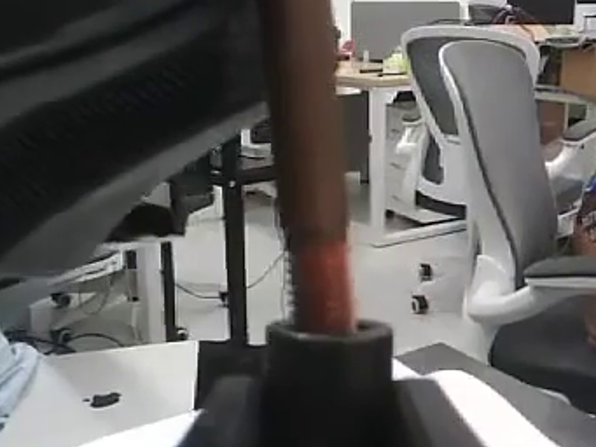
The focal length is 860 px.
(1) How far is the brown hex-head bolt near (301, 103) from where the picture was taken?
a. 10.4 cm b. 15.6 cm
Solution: a.
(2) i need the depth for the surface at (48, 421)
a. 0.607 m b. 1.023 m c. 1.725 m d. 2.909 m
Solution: b.
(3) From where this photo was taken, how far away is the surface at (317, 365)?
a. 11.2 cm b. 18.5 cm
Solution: a.
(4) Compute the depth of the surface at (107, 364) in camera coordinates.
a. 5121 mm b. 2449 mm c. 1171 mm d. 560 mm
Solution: c.
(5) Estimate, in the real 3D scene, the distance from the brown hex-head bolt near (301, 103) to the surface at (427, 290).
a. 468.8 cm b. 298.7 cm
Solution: b.
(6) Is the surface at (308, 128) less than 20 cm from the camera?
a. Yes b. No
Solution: a.
